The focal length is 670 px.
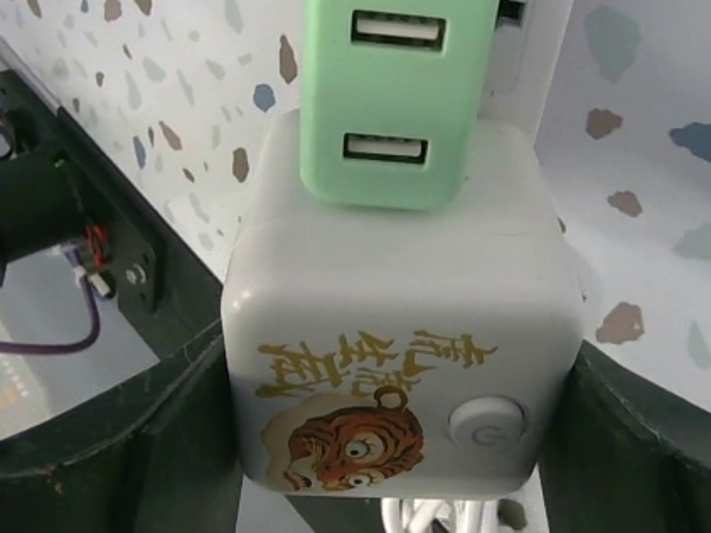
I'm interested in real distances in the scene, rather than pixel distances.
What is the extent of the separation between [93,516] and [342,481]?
6.0 centimetres

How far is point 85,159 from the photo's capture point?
441 mm

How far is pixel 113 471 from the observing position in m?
0.076

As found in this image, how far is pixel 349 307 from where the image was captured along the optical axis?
0.102m

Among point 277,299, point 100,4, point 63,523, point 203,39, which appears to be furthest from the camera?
point 100,4

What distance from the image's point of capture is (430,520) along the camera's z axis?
27.0 cm

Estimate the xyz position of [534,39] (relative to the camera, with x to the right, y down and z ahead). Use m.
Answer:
(0.037, -0.046, 0.132)

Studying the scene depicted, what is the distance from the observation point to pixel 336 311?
0.102 metres

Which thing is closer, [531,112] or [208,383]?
[208,383]

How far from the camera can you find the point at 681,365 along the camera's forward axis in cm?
19.6

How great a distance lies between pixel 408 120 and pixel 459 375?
0.137 feet

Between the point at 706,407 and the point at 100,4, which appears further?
the point at 100,4

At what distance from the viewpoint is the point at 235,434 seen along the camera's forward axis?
123 mm

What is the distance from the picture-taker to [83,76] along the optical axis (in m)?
0.412

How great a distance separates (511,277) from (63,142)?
41.5 centimetres

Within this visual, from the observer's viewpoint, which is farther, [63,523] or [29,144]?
[29,144]

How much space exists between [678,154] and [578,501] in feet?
0.354

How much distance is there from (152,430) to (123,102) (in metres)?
0.339

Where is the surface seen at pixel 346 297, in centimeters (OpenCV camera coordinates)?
(-0.1, 0.5, 10.2)

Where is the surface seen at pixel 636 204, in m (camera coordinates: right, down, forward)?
(0.081, -0.018, 0.186)

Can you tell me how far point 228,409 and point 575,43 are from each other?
134 mm

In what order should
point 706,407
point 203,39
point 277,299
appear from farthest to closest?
point 203,39 > point 706,407 > point 277,299

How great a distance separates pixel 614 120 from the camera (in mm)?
180
